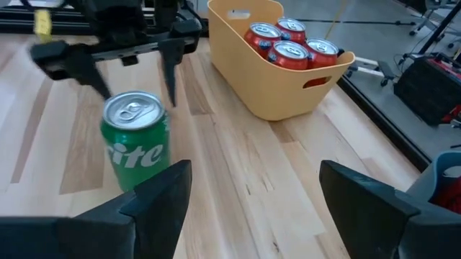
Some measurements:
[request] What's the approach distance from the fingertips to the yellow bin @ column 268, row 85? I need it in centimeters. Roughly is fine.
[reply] 26 centimeters
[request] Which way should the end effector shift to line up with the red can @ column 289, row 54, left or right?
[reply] Right
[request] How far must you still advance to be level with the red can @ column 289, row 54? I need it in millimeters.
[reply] 272 millimeters
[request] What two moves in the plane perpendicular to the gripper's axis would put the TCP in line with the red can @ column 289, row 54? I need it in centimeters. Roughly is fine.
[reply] 7 centimeters to the right, 4 centimeters up
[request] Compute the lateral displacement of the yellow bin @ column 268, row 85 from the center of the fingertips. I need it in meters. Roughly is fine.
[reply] 0.04 meters to the right
